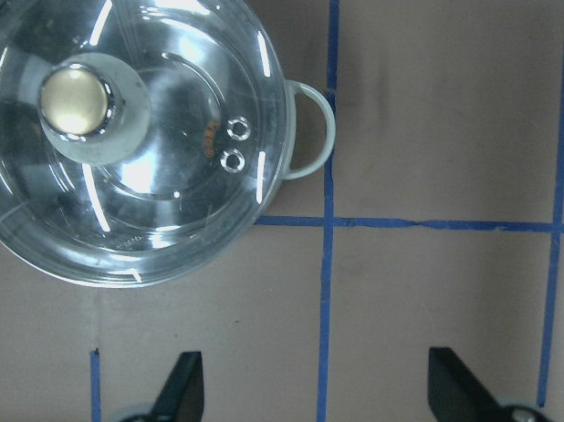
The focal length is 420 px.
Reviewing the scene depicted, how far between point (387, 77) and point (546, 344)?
0.33 meters

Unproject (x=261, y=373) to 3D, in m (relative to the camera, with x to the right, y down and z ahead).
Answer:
(-0.022, 0.174, 0.452)

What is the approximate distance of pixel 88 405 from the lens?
45.7 cm

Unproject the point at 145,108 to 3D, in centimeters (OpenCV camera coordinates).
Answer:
(-8.6, -6.4, 26.6)

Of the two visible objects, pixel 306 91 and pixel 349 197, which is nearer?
pixel 306 91

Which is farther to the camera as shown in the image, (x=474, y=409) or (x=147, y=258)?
(x=147, y=258)

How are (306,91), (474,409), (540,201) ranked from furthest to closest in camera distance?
1. (540,201)
2. (306,91)
3. (474,409)

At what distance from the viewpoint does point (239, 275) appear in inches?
17.42

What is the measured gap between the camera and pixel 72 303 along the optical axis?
1.463 ft

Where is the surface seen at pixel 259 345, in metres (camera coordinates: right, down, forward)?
(-0.024, 0.143, 0.449)

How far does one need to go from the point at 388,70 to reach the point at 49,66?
0.30 meters

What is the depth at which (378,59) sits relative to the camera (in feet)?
1.37

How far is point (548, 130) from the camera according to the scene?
42.3cm

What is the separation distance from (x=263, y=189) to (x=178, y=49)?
0.15 metres

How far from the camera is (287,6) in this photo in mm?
415

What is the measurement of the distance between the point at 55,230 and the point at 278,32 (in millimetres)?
274

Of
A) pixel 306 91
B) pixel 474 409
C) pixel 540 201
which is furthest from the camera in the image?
pixel 540 201

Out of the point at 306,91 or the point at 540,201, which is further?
the point at 540,201

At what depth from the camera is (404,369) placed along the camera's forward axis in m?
0.45

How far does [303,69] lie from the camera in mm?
421

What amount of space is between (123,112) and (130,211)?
4.58 inches

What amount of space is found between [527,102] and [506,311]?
21.7 cm

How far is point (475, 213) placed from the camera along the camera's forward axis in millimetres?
432
